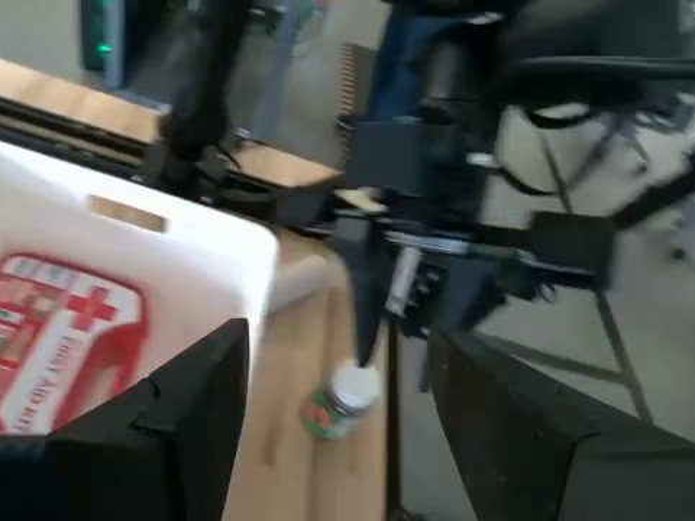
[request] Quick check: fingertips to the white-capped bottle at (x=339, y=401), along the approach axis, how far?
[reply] 327 mm
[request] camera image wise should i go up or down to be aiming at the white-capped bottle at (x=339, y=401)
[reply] down
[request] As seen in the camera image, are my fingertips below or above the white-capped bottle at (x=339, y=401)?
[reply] above
